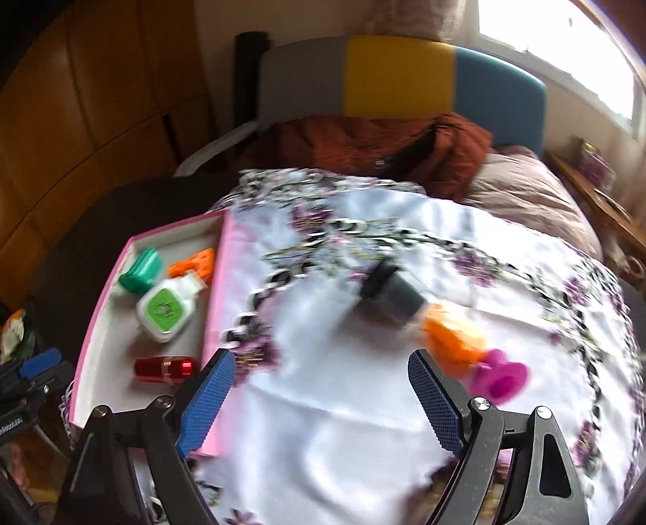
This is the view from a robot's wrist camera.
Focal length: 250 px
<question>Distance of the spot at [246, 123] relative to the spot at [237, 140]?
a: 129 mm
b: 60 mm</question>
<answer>a</answer>
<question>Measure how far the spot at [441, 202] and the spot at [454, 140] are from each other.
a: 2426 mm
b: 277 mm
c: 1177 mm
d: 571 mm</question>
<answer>b</answer>
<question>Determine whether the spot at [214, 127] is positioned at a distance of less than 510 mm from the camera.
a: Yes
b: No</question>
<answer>b</answer>
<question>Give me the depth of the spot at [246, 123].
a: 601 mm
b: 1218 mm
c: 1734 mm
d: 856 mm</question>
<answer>d</answer>
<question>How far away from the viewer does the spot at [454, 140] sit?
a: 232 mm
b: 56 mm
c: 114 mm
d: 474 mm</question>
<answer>d</answer>
